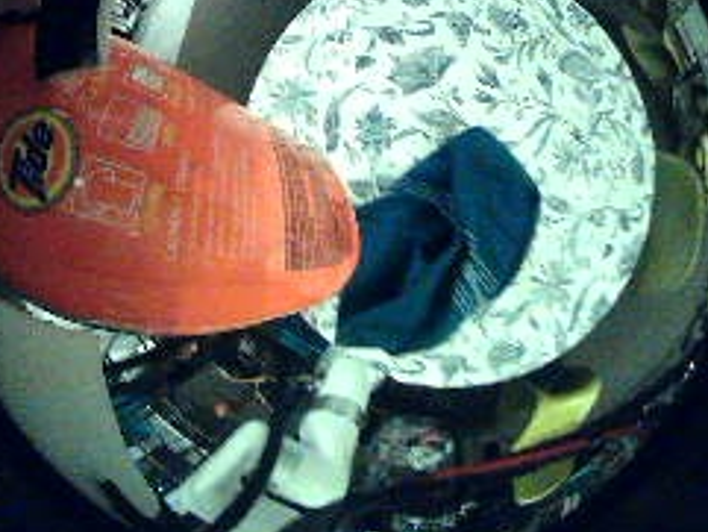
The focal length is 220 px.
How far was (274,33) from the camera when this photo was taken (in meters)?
1.023

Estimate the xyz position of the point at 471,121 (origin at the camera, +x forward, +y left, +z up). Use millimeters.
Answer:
(274, -195, 210)

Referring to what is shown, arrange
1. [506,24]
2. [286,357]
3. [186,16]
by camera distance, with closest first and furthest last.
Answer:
[506,24], [286,357], [186,16]

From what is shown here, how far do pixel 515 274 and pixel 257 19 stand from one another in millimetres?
2379

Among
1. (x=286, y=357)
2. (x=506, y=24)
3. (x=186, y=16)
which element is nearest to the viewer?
(x=506, y=24)

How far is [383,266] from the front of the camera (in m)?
0.305

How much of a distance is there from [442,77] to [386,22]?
157mm

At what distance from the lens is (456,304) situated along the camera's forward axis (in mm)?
277

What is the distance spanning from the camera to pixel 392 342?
0.323 metres

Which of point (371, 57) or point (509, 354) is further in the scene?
point (509, 354)

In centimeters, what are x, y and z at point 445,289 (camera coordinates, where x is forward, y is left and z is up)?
(28.3, -11.5, -3.5)

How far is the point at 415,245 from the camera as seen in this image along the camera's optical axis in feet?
0.911

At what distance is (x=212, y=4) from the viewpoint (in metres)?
0.832

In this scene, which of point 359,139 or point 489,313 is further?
point 489,313

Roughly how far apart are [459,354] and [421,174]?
0.335 meters

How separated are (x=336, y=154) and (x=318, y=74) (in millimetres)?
159

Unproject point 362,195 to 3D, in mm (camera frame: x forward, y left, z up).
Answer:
(348, -16, 113)

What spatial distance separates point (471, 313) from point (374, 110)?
0.346 metres

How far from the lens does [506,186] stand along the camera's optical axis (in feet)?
0.775

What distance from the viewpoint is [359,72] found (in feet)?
0.903

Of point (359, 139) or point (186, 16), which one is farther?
point (186, 16)

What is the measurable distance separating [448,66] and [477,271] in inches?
12.91

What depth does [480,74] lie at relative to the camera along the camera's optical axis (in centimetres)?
24.2
